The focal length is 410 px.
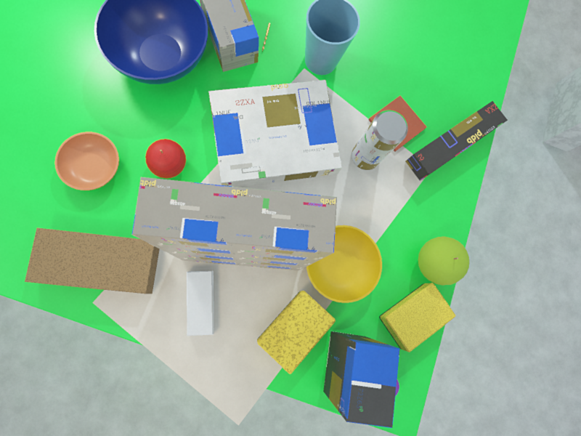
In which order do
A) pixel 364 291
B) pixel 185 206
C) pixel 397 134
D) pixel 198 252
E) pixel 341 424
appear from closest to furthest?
pixel 185 206 → pixel 198 252 → pixel 397 134 → pixel 364 291 → pixel 341 424

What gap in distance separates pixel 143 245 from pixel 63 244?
0.379 ft

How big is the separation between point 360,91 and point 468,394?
48.52 inches

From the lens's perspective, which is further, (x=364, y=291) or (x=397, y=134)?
(x=364, y=291)

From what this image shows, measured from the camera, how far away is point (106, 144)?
66.9cm

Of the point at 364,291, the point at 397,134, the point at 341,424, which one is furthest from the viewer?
the point at 341,424

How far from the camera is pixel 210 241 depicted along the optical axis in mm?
380

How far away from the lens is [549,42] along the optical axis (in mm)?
1774

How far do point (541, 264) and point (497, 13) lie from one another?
3.677ft

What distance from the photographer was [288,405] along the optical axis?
1.394 meters

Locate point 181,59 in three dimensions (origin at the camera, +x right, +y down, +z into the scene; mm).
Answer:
(-193, -279, 718)

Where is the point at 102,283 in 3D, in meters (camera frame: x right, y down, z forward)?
(-0.277, 0.096, 0.601)

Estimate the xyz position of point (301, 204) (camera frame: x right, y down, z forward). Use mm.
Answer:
(10, -13, 395)

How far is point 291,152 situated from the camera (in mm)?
673

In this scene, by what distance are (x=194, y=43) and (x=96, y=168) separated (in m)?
0.274

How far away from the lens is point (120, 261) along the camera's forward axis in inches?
24.00

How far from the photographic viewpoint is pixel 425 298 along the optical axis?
65.1 cm

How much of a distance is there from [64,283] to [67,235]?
0.236 ft

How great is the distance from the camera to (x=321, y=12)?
2.214 ft

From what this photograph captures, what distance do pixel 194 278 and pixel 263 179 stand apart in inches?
7.60

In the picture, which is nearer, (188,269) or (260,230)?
(260,230)

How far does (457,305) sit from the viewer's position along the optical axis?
1517mm

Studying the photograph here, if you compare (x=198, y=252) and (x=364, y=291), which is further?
(x=364, y=291)
